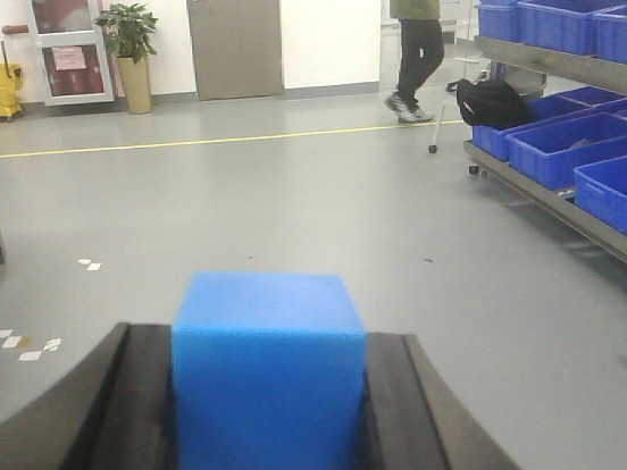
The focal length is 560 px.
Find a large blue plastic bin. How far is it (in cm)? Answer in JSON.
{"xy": [542, 161], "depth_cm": 232.5}
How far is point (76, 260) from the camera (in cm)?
248.5
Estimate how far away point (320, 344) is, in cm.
9.5
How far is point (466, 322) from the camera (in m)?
1.82
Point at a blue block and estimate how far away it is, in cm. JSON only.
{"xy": [269, 345], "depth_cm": 9.6}
